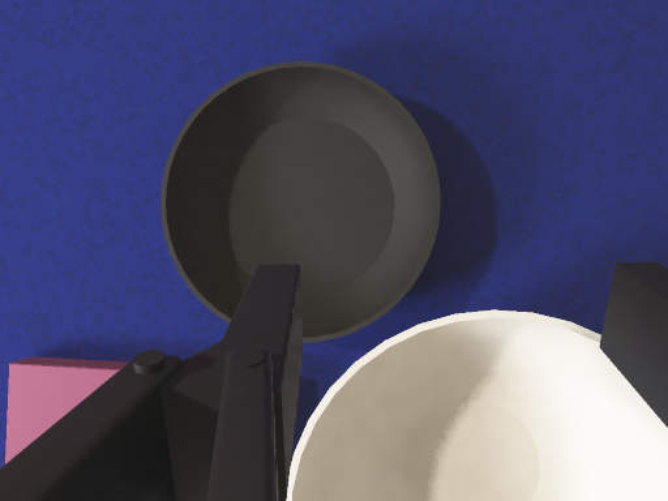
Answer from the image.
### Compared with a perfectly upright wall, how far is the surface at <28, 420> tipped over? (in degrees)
90

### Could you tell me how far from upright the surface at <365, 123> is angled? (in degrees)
53

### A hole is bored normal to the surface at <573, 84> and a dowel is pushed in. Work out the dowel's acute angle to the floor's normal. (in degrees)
0

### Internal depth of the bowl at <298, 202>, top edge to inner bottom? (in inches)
1.0

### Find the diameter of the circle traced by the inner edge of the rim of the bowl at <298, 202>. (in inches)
4.9

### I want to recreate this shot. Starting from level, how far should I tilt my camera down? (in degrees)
86

